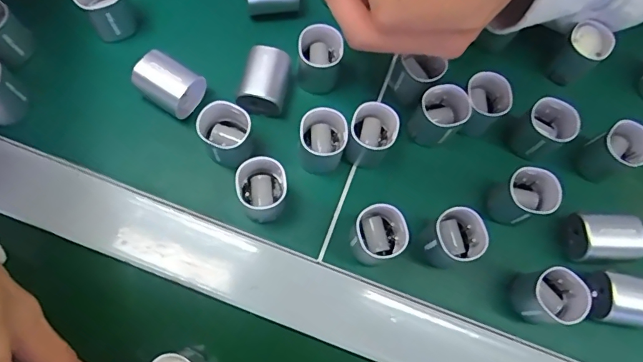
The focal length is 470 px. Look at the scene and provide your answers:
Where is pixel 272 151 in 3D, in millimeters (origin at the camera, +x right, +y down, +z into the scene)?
(-32, -19, 307)

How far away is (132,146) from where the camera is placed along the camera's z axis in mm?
309

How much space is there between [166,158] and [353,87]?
134mm

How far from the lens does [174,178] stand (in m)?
0.30

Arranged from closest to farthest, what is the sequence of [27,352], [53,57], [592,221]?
[27,352], [592,221], [53,57]

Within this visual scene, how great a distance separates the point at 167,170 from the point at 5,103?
4.20 inches

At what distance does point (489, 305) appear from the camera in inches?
11.40

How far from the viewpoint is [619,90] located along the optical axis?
34.2 centimetres

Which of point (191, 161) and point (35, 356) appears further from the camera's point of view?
point (191, 161)

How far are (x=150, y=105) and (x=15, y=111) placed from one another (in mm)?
82

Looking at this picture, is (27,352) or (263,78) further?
(263,78)

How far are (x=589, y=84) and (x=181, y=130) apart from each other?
0.945ft

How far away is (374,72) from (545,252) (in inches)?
6.50

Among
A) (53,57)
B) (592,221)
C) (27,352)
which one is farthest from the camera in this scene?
(53,57)

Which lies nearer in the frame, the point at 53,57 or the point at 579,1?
the point at 579,1

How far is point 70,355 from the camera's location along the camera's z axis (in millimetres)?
226

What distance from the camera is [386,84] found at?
0.33m

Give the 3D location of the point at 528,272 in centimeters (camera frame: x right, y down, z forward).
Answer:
(13.0, 5.7, 29.4)

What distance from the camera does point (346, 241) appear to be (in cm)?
29.2

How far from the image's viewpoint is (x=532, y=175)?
0.29 metres

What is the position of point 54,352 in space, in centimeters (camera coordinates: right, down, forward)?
(-12.5, 8.0, 21.9)

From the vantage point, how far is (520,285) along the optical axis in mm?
292

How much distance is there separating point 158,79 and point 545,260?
0.27 metres
